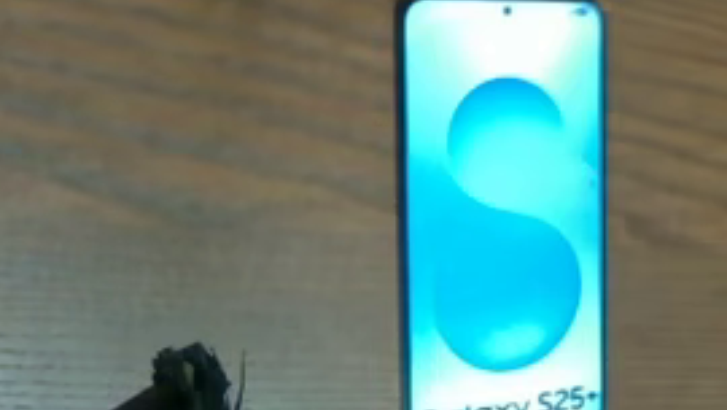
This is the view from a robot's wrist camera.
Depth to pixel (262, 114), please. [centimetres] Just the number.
28.7
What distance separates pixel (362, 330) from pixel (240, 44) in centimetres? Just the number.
10.1
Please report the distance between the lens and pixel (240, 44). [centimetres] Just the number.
28.2
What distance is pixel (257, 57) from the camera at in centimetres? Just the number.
28.4
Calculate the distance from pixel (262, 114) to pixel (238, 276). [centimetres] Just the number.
5.1
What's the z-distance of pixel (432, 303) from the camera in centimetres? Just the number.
29.9
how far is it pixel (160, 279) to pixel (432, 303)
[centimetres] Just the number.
8.5
